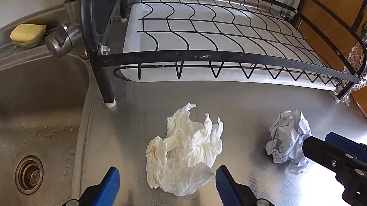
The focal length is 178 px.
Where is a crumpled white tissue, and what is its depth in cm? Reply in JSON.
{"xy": [185, 150], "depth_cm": 13.6}
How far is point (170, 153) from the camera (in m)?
0.139
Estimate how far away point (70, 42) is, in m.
0.208
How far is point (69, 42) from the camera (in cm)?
20.7
